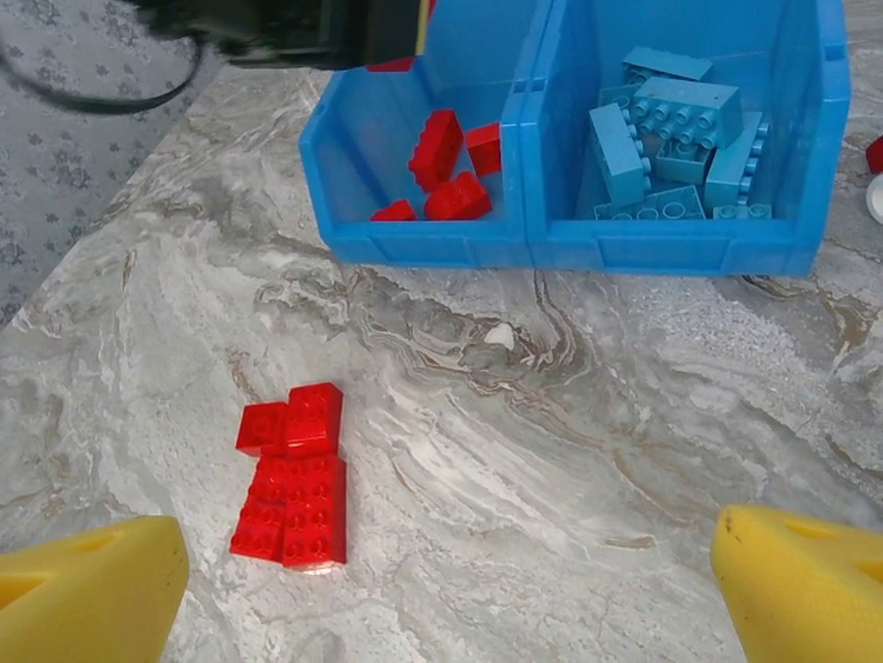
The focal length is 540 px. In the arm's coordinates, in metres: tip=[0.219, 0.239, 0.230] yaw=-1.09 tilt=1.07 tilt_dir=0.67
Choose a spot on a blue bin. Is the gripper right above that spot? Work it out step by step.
Blue bin: at (789, 54)
Going straight down, the gripper lands at: (596, 635)
Error right in the image: about 0.175 m
Error up in the image: about 0.299 m
Image right, in the arm's axes = (cos(yaw), sin(yaw)) = (cos(-1.09), sin(-1.09)) = (0.462, -0.887)
Image up, in the arm's axes = (-sin(yaw), cos(yaw)) = (0.887, 0.462)
Move = error right * image right + error up * image up = 0.175 * (0.462, -0.887) + 0.299 * (0.887, 0.462) = (0.346, -0.017) m
Goal = tip + move = (0.219, 0.239) + (0.346, -0.017) = (0.565, 0.222) m
Distance to move = sqrt(0.346^2 + (-0.017)^2) = 0.346 m
Lined up (within 0.02 m)? 0.346 >= 0.02, so no
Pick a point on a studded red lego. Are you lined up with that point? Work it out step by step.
Studded red lego: at (262, 427)
Going straight down, the gripper lands at: (596, 635)
Error right in the image: about -0.196 m
Error up in the image: about 0.130 m
Image right, in the arm's axes = (cos(yaw), sin(yaw)) = (cos(-1.09), sin(-1.09)) = (0.462, -0.887)
Image up, in the arm's axes = (-sin(yaw), cos(yaw)) = (0.887, 0.462)
Move = error right * image right + error up * image up = -0.196 * (0.462, -0.887) + 0.130 * (0.887, 0.462) = (0.025, 0.234) m
Goal = tip + move = (0.219, 0.239) + (0.025, 0.234) = (0.244, 0.473) m
Distance to move = sqrt(0.025^2 + 0.234^2) = 0.235 m
Lined up (within 0.02 m)? 0.235 >= 0.02, so no
